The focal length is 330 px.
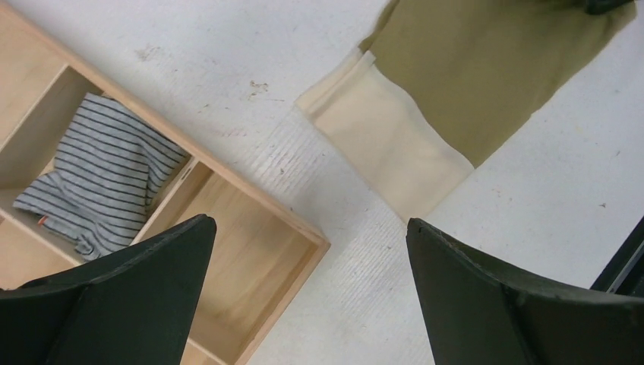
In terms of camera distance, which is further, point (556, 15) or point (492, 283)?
point (556, 15)

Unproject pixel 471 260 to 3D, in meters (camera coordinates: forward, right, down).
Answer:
(0.092, 0.042, 0.021)

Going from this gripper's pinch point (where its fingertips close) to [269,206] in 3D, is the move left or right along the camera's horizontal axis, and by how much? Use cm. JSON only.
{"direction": "left", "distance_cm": 3.1}

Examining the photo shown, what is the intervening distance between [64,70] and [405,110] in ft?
0.86

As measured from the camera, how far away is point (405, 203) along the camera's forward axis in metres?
0.29

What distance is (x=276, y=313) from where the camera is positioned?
0.770ft

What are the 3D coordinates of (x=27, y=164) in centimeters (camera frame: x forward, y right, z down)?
(24.7, -22.3, -1.7)

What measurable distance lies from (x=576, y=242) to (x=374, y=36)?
0.26m

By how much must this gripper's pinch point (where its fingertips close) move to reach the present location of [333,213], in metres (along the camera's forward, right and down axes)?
(0.136, 0.016, 0.006)

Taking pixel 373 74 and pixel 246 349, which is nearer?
pixel 246 349

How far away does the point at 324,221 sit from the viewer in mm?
285

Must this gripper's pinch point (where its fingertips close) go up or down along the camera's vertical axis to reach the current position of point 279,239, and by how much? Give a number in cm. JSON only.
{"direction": "down", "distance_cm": 2.8}

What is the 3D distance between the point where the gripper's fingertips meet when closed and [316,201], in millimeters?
135

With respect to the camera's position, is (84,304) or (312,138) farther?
(312,138)

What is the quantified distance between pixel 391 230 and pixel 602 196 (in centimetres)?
20.2

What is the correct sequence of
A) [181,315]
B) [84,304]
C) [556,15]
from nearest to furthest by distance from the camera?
[84,304], [181,315], [556,15]

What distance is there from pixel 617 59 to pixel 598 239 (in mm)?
167

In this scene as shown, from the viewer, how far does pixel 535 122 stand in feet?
0.97

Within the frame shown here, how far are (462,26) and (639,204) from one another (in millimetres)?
235

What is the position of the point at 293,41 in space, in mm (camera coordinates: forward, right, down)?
(283, -23, -126)

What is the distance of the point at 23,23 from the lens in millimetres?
232

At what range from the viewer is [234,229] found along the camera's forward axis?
10.89 inches

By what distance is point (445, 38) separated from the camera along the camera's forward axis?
0.941ft

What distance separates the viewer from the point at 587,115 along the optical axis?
300mm

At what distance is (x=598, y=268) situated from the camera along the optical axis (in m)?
0.30

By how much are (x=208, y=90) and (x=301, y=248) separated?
0.510 ft

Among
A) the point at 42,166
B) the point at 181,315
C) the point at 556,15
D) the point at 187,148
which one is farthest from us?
the point at 556,15
